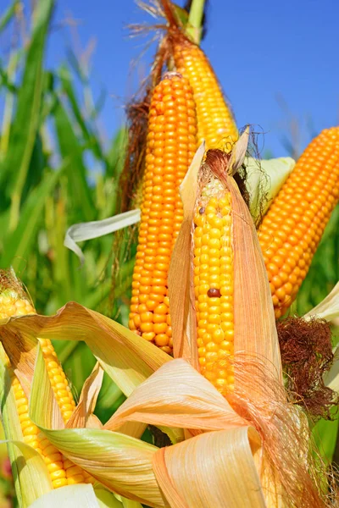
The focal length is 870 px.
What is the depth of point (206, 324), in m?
0.469
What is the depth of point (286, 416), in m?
0.456
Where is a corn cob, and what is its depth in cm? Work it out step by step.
Pixel: (162, 205)
Endpoints: (147, 339), (175, 73)
Apparent size = sqrt((175 - 147)**2 + (339 - 73)**2) = 267 px
True size ~ 17.3 cm
Depth = focal length * true size / apparent size = 870 * 17.3 / 267 = 56.4 cm
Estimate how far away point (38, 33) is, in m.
0.764
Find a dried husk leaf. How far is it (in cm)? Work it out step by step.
Pixel: (185, 270)
Endpoints: (180, 356), (203, 141)
Apparent size = sqrt((203 - 180)**2 + (356 - 141)**2) = 216 px
True size ~ 11.9 cm
Depth = focal length * true size / apparent size = 870 * 11.9 / 216 = 47.9 cm
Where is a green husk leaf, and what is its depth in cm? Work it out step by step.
Pixel: (97, 229)
Endpoints: (63, 244), (139, 212)
Apparent size = sqrt((139 - 63)**2 + (244 - 212)**2) = 82 px
True size ~ 6.1 cm
Depth = focal length * true size / apparent size = 870 * 6.1 / 82 = 64.7 cm
